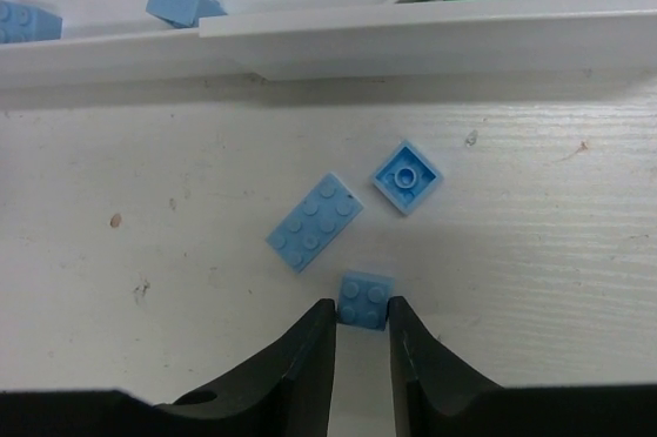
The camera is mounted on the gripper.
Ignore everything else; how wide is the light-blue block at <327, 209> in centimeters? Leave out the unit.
1.6
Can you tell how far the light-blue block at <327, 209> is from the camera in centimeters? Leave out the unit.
15.1
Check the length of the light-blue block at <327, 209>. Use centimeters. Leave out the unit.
3.2
